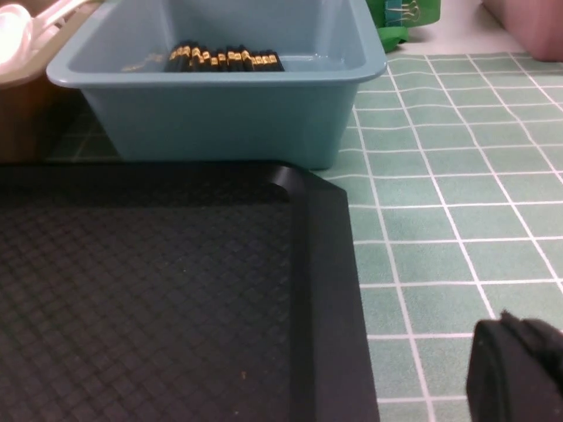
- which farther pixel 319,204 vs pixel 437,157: pixel 437,157
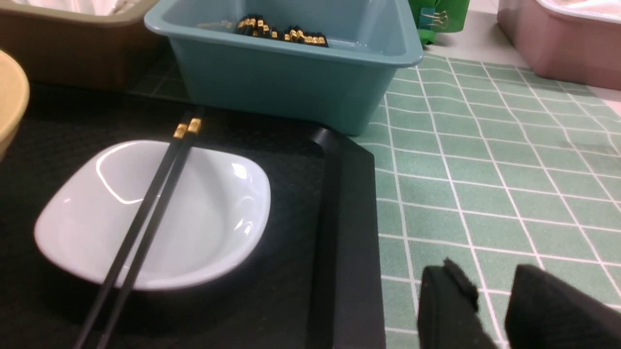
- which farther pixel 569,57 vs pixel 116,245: pixel 569,57
